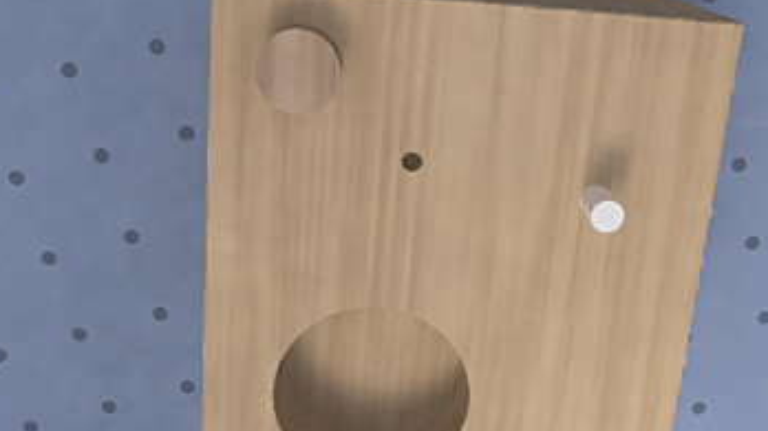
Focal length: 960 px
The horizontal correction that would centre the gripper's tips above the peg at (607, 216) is 5 centimetres.
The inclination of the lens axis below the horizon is 72°.
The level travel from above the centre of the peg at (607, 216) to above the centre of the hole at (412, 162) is 4 centimetres.
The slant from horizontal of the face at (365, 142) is 0°.
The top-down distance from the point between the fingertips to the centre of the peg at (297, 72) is 6 centimetres.
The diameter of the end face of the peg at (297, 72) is 2 centimetres.
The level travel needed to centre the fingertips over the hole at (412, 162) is 3 centimetres.
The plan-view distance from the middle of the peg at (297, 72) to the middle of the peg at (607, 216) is 7 centimetres.
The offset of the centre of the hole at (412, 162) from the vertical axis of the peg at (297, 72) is 3 centimetres.
